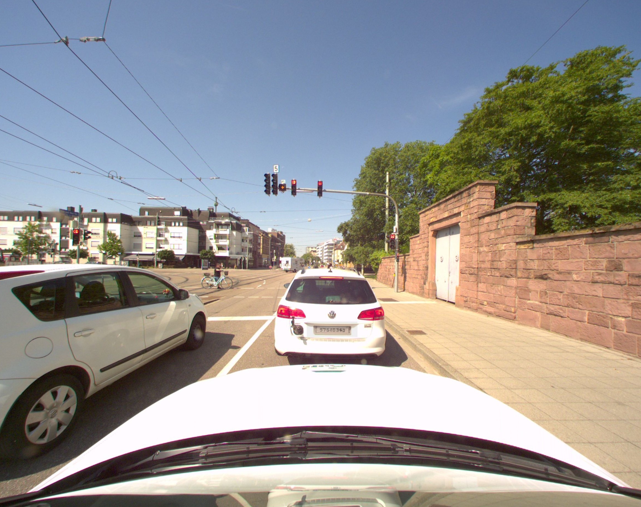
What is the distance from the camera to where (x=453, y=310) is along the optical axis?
8.22 meters

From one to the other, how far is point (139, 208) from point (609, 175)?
82209 mm

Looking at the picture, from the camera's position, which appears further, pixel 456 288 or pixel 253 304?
pixel 253 304

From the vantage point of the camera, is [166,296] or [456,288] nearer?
[166,296]

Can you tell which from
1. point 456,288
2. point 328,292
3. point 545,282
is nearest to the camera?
point 328,292

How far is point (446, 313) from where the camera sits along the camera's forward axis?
7.57m

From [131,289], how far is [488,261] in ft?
26.8

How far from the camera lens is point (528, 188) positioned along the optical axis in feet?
41.8

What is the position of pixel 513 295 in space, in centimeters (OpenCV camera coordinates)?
(465, 101, 642)

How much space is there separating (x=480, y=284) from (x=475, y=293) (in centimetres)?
33

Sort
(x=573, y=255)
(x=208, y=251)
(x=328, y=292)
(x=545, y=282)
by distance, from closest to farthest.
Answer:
(x=328, y=292) < (x=573, y=255) < (x=545, y=282) < (x=208, y=251)

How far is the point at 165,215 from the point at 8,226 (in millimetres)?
33489

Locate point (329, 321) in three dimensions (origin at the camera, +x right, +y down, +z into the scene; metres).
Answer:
(0.12, 0.93, 3.65)

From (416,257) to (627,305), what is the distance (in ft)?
29.8

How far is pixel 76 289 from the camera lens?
2618 millimetres

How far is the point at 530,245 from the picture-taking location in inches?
236

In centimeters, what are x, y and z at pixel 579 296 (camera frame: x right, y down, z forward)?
(466, 77, 478)

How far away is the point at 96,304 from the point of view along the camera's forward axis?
9.99 ft

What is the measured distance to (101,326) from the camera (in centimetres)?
273

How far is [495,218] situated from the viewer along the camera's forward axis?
721 cm

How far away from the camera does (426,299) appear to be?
36.2 ft

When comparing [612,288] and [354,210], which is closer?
[612,288]

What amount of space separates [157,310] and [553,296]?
712 cm
